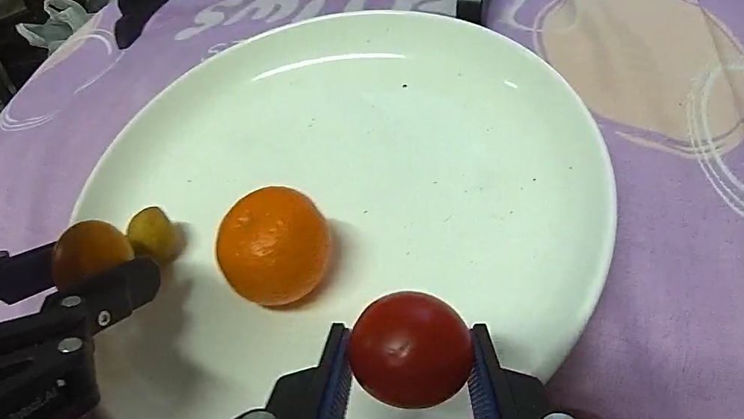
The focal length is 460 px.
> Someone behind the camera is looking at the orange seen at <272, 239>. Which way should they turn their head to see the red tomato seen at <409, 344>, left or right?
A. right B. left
A
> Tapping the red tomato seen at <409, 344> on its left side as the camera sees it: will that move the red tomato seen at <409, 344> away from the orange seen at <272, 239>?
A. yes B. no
A
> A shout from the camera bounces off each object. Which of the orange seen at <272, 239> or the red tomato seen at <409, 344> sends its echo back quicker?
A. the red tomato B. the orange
A
